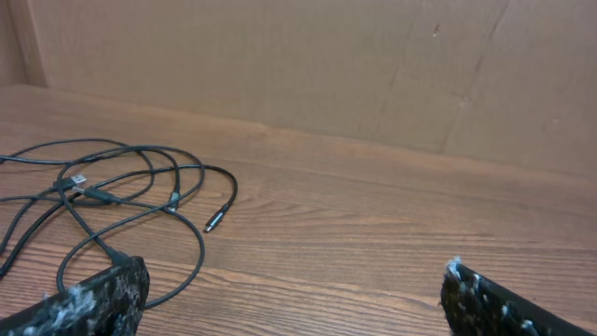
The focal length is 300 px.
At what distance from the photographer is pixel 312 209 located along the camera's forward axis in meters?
0.40

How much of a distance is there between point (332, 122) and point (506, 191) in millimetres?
339

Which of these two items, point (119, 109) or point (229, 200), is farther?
point (119, 109)

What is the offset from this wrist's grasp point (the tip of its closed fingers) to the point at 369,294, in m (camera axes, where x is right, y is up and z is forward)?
(0.071, -0.090, 0.202)

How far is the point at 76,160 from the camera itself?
0.40 m

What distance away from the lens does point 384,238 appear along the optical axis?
37.4 cm

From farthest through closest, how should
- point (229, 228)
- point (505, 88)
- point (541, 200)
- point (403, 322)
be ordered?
point (505, 88) > point (541, 200) > point (229, 228) > point (403, 322)

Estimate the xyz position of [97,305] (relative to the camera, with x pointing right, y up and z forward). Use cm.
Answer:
(-4.8, -3.3, 7.2)

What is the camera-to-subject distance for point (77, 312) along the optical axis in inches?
2.59

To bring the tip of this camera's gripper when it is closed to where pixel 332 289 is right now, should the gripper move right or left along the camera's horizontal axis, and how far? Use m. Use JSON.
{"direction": "right", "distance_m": 0.034}

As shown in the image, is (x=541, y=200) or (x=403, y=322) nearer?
(x=403, y=322)

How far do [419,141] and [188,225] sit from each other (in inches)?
19.21

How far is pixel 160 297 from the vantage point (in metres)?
0.26

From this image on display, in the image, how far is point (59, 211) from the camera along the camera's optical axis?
32.5cm

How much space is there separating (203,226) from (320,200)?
161 mm

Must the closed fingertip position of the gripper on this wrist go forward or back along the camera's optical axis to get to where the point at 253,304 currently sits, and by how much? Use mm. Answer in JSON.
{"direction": "forward", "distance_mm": 173}

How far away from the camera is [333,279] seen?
30.6 cm

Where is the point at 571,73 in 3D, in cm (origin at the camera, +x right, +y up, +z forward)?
(50.5, 17.7, 55.6)

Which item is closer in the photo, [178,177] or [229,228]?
[229,228]

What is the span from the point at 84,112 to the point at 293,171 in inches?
15.54

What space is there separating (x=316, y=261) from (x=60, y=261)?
242 millimetres

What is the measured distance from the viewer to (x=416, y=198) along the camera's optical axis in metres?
0.47

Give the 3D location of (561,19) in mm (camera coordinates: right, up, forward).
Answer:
(450, 257, 516)

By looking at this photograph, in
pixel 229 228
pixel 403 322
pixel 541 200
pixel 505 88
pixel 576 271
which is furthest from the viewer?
pixel 505 88

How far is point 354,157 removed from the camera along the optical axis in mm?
553

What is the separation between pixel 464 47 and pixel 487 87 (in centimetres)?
9.4

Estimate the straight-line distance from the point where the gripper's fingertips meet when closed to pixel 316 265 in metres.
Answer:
0.23
